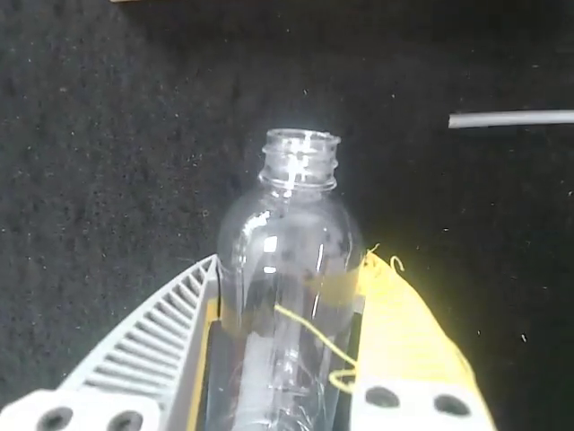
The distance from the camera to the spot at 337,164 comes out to 17.0 centimeters.
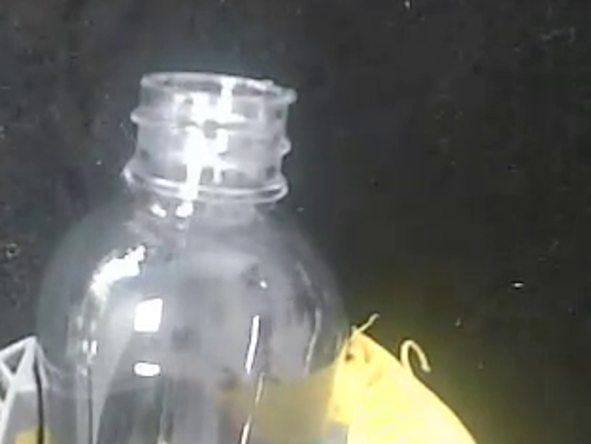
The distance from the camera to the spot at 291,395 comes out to 11.0 centimeters.
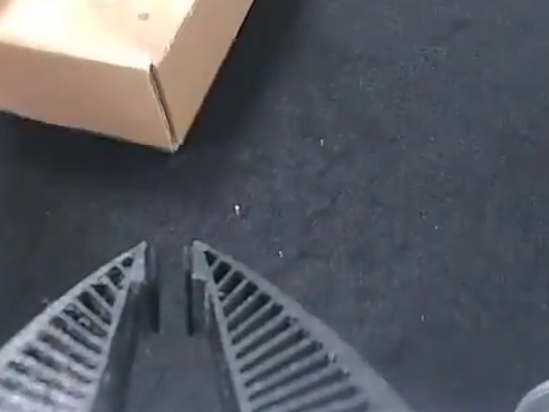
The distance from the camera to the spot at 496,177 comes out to 23.7 centimeters.
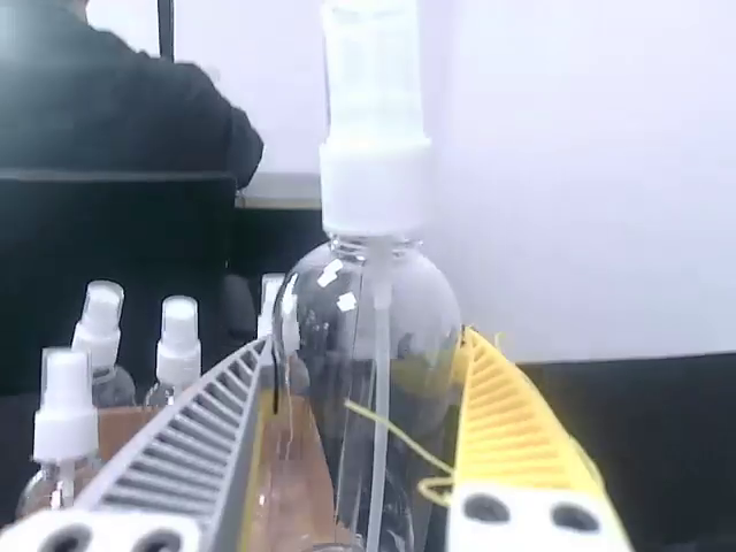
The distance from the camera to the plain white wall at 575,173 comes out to 97.3 centimeters.
